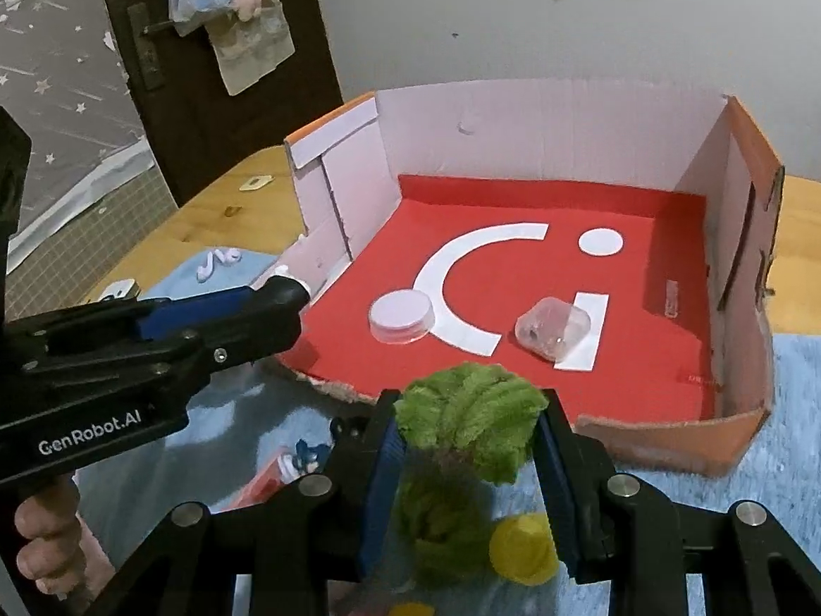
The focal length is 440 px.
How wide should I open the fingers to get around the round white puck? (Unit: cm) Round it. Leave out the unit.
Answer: 4
